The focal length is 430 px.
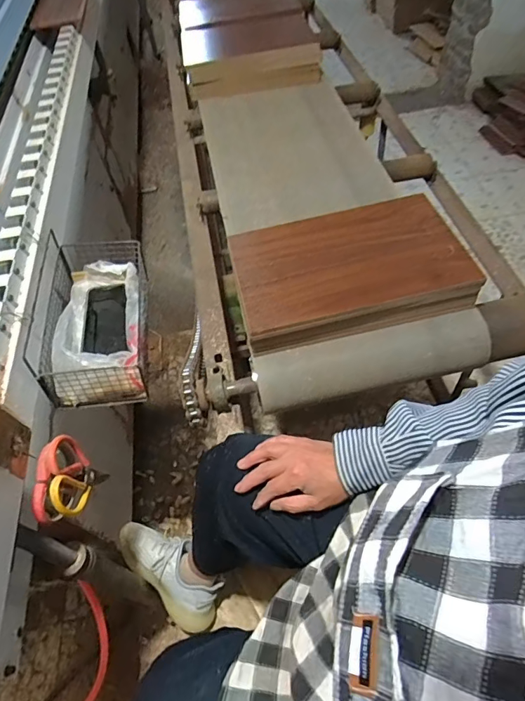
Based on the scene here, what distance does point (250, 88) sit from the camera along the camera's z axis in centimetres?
140.0

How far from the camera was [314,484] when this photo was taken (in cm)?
52.0

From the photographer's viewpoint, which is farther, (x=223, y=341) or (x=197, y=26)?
(x=197, y=26)

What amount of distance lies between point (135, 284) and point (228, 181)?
1.399ft

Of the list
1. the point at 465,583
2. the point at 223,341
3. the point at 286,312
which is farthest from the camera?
the point at 223,341

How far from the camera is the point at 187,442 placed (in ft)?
4.663

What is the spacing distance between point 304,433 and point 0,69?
1240 mm

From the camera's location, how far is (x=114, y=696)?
3.493 ft

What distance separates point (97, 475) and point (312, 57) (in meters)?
1.386

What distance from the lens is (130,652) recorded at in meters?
1.092

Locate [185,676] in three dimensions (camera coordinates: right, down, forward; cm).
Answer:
(-8.8, 37.4, 49.9)

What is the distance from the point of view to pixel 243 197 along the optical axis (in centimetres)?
100.7

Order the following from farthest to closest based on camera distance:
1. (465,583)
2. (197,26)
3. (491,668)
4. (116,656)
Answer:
(197,26) → (116,656) → (465,583) → (491,668)

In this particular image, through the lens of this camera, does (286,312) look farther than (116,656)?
No

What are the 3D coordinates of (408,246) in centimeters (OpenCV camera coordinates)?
(26.2, -18.6, 78.1)

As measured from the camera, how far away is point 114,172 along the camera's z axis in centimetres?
171.9

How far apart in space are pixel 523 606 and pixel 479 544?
4.6 centimetres

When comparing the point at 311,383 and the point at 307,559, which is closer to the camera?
the point at 307,559

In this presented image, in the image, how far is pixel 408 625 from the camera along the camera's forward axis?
0.263 m

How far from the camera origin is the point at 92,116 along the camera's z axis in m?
1.490

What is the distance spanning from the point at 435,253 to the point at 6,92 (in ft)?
3.111

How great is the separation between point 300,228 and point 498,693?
2.415ft

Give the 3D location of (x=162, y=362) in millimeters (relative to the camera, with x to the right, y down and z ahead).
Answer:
(-369, 43, 1603)
